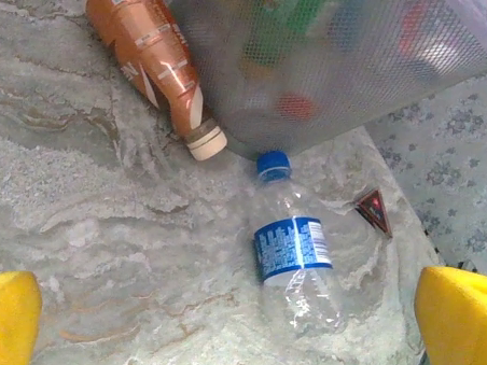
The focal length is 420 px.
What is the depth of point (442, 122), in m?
0.630
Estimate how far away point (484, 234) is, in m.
0.627
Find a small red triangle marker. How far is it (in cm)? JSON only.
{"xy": [371, 204], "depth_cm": 51.4}
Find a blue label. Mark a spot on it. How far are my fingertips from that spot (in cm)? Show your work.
Where the fingertips would meet: pixel (225, 293), depth: about 9.3 cm
Blue label: pixel (292, 243), depth: about 33.2 cm
Forward = object depth - fingertip depth = 33.2 - 9.3 = 23.9 cm
Right of the fingertips: about 5.6 cm
Down from the fingertips: about 5.1 cm
Distance = sqrt(forward^2 + right^2 + down^2) = sqrt(23.9^2 + 5.6^2 + 5.1^2) = 25.1 cm
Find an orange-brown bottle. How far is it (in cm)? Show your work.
Pixel: (134, 20)
Edges: (133, 83), (187, 48)
Size in the image = sqrt((187 - 133)^2 + (83 - 48)^2) = 64 px
True size: about 5.2 cm
Distance = focal length * true size / size in the image = 420 * 5.2 / 64 = 34.1 cm
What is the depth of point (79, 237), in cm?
27.5
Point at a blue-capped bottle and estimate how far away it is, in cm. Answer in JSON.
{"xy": [302, 289], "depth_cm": 31.6}
